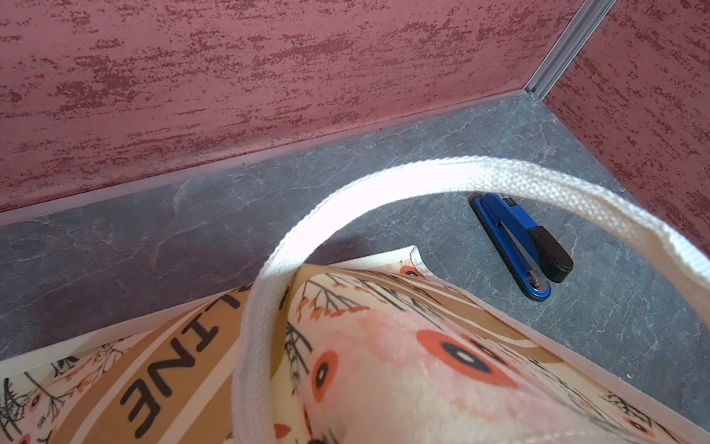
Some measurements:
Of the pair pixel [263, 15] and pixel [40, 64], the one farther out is pixel [263, 15].
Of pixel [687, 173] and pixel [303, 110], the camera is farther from pixel [687, 173].
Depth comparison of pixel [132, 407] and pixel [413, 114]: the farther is pixel [413, 114].
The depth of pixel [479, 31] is twenty-three inches.
